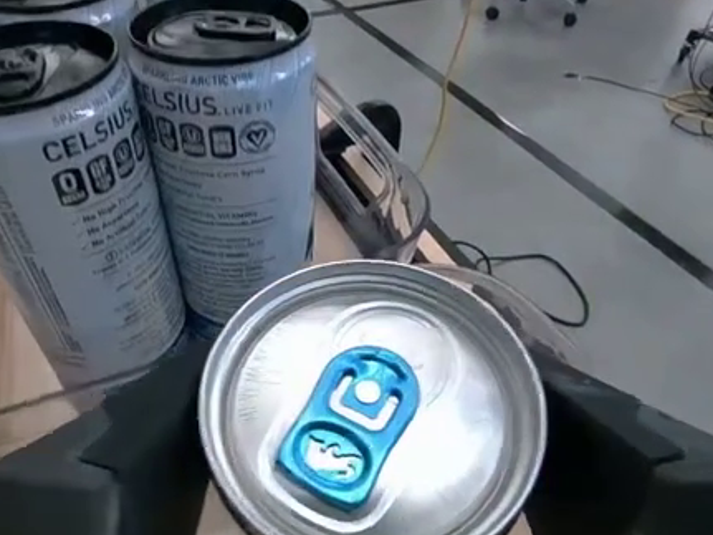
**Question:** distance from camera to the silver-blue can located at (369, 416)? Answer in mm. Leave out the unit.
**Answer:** 82

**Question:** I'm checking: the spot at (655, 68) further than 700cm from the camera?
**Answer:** No.

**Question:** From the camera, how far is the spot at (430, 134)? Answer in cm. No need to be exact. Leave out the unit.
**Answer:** 213

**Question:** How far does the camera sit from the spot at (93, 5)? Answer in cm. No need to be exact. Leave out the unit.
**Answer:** 17

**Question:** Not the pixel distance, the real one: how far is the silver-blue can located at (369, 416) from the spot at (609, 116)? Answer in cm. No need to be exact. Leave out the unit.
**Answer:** 253

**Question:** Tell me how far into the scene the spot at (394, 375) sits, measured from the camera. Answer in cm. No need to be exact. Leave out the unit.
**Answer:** 9

